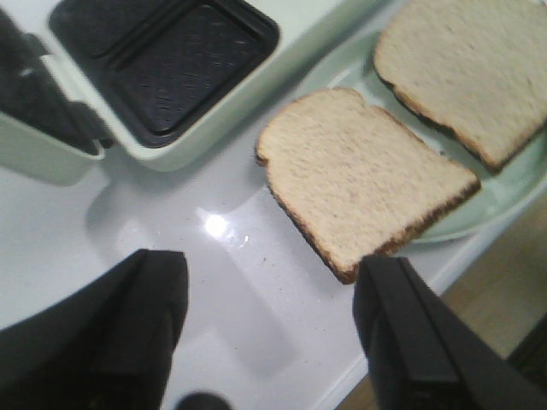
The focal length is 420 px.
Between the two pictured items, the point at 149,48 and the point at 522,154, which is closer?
the point at 522,154

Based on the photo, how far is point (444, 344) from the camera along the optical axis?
7.9 centimetres

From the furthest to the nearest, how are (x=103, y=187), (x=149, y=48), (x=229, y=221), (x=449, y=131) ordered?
(x=103, y=187), (x=149, y=48), (x=229, y=221), (x=449, y=131)

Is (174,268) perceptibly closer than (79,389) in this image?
No

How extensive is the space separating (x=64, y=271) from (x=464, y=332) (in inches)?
14.00

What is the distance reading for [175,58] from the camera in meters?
0.35

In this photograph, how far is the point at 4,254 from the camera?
0.39 meters

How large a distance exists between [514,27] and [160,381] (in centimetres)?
30.2

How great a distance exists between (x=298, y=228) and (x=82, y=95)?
218 mm

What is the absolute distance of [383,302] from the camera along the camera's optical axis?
0.09m

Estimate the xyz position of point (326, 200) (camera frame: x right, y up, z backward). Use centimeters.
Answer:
(3.4, -0.9, -27.7)

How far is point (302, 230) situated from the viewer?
0.892 feet

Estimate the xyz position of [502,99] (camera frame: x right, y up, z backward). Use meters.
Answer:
(0.148, 0.056, -0.274)

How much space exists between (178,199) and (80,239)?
0.316ft

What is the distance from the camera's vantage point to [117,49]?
37.0 cm

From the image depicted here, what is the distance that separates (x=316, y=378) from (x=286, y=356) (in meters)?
0.02

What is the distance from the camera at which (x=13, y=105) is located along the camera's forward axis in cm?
22.8

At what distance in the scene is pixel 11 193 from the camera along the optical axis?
1.378ft

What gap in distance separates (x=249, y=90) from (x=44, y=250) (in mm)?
234

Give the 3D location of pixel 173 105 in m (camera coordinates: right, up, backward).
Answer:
(-0.077, 0.062, -0.324)

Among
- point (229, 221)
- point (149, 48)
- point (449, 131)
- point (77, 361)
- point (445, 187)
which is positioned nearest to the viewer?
point (77, 361)

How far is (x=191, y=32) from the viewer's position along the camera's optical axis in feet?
1.16

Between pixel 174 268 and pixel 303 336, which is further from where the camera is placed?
pixel 303 336
